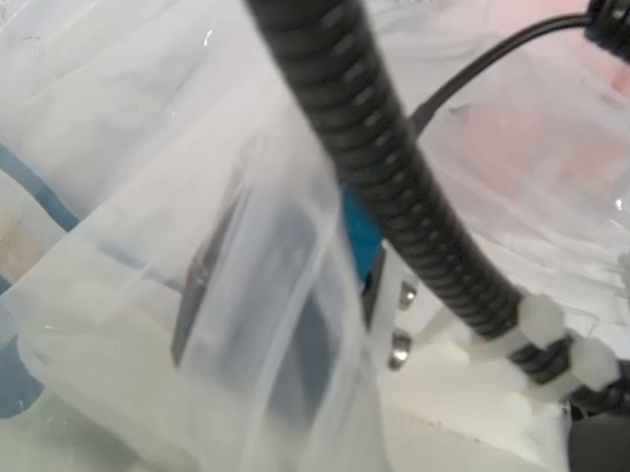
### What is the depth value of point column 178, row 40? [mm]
Looks like 423 millimetres.

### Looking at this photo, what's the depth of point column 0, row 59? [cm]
Looks like 40.8 centimetres.

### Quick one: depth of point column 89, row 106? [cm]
Maybe 39.6 centimetres.

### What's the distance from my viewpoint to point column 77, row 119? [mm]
Approximately 392 millimetres.

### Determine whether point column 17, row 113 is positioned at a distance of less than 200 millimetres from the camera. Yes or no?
No.

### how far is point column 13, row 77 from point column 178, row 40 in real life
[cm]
I get 14.1 centimetres.

